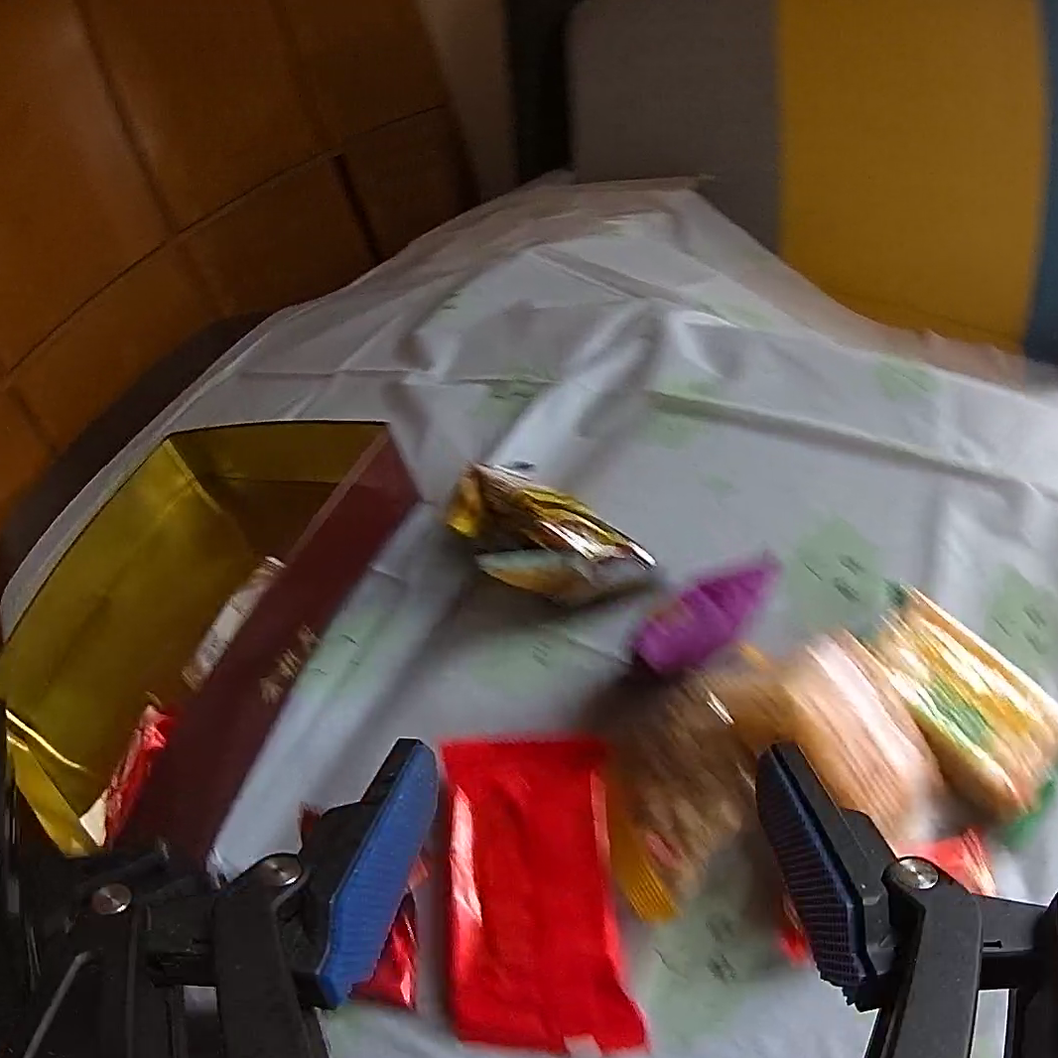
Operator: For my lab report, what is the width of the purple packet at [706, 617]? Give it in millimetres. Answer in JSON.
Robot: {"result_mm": 23}
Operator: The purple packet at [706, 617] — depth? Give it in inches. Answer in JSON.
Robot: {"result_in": 7.8}
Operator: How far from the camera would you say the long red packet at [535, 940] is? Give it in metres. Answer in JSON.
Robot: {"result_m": 0.172}
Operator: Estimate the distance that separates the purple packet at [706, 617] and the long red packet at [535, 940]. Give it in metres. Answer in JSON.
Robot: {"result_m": 0.120}
